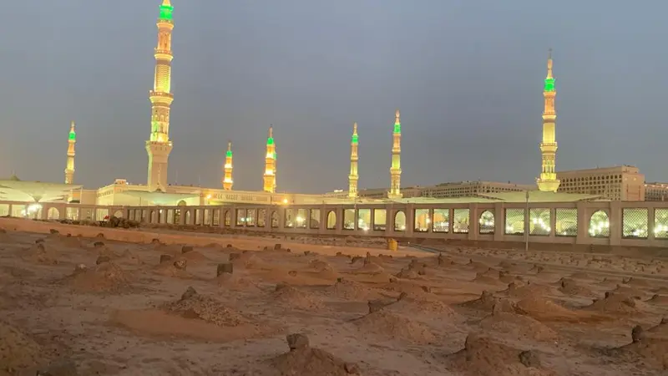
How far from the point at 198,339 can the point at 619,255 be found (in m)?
28.4

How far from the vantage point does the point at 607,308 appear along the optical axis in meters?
11.7

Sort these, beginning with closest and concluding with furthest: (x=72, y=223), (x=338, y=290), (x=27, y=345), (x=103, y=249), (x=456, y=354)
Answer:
(x=27, y=345)
(x=456, y=354)
(x=338, y=290)
(x=103, y=249)
(x=72, y=223)

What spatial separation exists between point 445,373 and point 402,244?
31.9 m

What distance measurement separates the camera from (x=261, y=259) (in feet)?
63.8

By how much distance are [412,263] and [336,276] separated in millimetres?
4974

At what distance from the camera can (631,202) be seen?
29.7 meters

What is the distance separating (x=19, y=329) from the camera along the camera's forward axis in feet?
19.9

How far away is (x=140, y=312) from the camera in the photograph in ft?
26.7

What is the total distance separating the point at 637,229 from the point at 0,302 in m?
32.6

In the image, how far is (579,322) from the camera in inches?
408

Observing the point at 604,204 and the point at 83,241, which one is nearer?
the point at 83,241

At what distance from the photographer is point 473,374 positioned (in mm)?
6336

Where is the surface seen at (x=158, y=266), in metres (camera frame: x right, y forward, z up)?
(-4.57, 13.84, -2.05)

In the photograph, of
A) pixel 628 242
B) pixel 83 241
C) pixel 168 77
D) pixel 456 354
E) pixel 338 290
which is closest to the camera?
pixel 456 354

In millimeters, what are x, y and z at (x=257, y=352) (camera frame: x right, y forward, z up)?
(-951, 6625, -2042)

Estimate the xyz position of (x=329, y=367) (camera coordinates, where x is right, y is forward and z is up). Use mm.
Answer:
(-49, 5641, -1898)

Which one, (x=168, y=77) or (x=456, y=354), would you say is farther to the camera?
(x=168, y=77)

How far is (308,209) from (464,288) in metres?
37.0

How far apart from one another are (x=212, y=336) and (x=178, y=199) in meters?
70.5

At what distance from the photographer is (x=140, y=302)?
916 centimetres

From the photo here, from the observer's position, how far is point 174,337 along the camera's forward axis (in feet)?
23.2

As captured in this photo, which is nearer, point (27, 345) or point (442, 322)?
point (27, 345)
